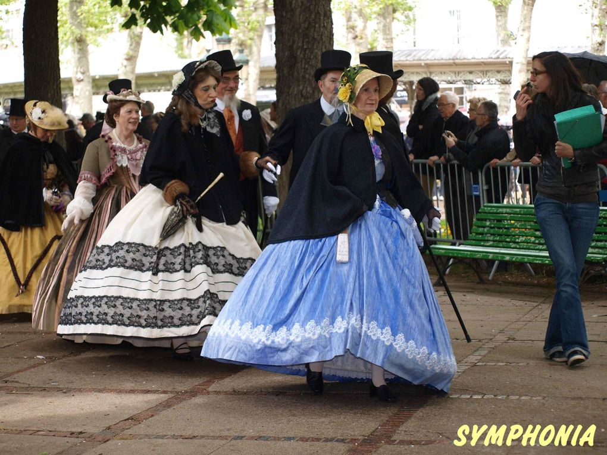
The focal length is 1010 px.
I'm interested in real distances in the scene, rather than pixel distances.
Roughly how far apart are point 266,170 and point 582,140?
211 cm

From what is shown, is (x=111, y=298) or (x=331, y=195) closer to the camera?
(x=331, y=195)

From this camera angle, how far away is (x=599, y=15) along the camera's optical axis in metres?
27.8

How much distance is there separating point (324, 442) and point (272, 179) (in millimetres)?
2609

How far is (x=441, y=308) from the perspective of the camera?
28.7 ft

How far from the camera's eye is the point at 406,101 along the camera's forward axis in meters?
50.5

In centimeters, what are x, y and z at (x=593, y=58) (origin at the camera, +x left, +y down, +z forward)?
(-390, -228, 1359)

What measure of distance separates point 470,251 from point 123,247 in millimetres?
3991

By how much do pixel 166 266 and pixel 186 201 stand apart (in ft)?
1.45

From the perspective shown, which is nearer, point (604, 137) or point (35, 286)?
point (604, 137)

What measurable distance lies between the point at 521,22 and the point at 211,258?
25.9 meters

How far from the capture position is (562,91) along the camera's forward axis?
20.7ft

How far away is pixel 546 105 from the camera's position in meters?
6.37

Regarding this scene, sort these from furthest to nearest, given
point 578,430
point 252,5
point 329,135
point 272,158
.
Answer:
point 252,5 > point 272,158 > point 329,135 > point 578,430

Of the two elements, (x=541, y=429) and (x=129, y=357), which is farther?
(x=129, y=357)

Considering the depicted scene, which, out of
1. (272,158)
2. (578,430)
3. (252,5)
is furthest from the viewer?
(252,5)

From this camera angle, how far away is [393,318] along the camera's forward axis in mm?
5227

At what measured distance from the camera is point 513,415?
5.02m

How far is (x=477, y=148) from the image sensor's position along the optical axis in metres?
10.3

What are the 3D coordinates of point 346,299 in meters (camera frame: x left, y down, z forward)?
(-0.22, 0.37, 5.23)

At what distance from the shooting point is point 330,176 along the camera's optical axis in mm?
5551

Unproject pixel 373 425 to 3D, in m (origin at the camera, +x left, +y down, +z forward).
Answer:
(-0.34, 0.97, 4.93)

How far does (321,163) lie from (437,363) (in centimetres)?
125
